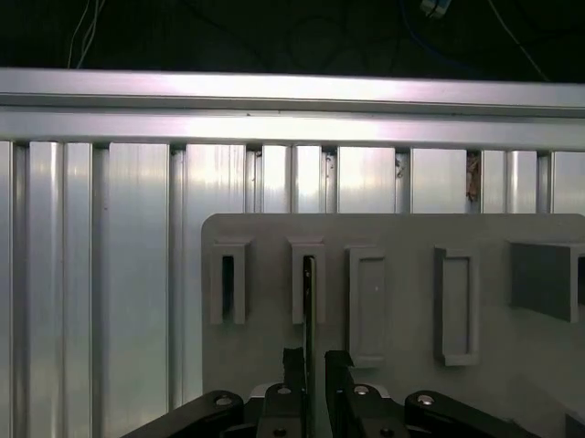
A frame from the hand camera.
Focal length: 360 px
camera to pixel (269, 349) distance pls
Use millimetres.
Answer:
184 mm
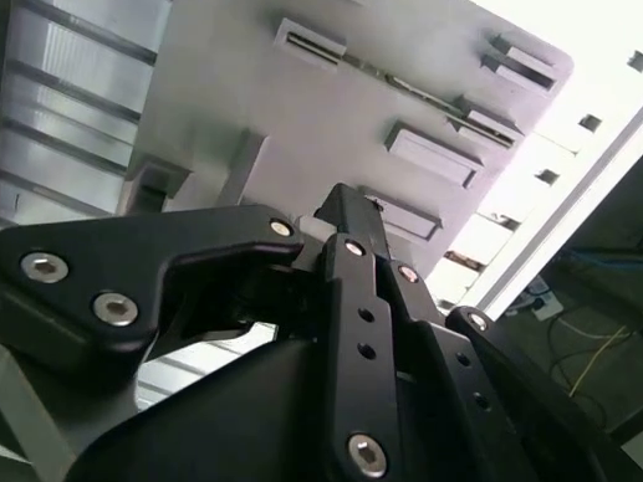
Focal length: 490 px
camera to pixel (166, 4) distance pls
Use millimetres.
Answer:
269 mm
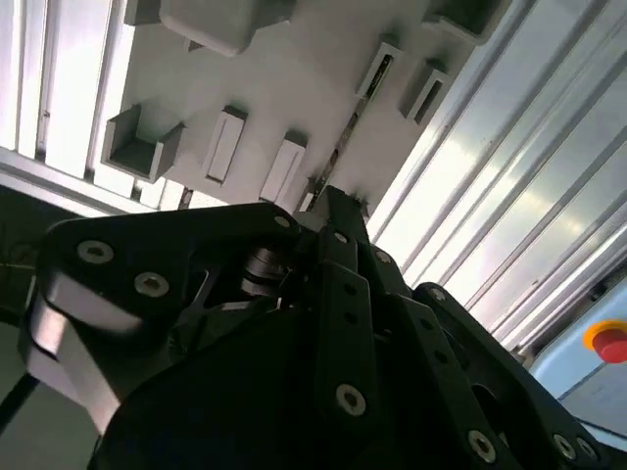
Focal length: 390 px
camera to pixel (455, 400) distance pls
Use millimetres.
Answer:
73 mm
